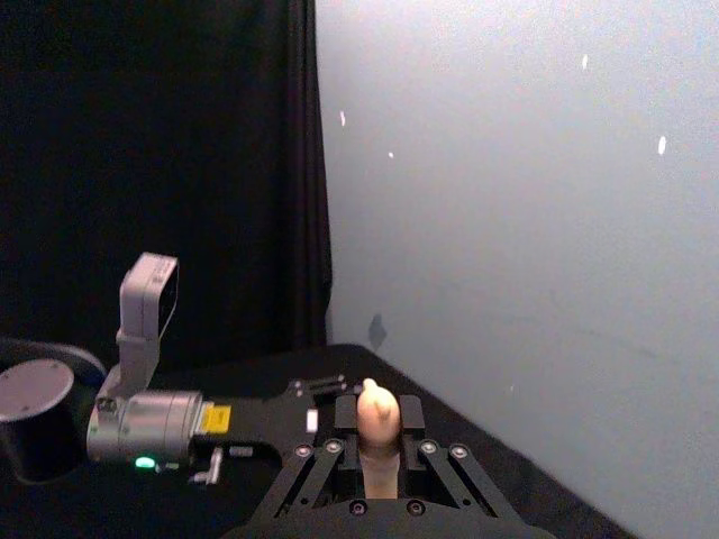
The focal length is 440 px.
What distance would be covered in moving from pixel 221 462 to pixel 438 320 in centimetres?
41.3

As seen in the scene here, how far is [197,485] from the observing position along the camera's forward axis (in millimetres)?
486

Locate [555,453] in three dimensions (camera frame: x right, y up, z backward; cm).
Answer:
(22.6, -20.9, -50.0)

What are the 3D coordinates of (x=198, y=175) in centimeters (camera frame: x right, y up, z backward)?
(-32.1, 19.1, -89.3)

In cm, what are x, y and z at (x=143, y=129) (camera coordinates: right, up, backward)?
(-40.5, 26.6, -83.4)

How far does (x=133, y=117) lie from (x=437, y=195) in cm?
59.3

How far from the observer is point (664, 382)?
0.39 metres

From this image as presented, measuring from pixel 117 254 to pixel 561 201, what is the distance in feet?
2.56

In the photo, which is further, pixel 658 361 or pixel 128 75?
pixel 128 75

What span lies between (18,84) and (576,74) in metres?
0.86

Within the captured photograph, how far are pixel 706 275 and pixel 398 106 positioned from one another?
498mm

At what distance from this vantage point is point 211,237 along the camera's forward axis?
925mm

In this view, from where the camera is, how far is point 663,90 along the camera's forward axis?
0.36 meters

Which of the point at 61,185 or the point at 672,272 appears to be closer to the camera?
the point at 672,272

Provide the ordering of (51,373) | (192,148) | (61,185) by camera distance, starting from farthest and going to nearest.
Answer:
(192,148), (61,185), (51,373)

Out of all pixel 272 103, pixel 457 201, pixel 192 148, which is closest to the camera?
pixel 457 201

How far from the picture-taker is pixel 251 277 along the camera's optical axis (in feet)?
3.21

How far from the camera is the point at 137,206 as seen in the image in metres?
0.85

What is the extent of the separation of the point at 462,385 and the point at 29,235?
0.78 meters

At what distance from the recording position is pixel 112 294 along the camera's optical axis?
0.85 m

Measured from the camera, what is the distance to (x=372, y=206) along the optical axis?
2.693 feet

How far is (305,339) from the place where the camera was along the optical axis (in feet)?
3.35

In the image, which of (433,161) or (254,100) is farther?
(254,100)
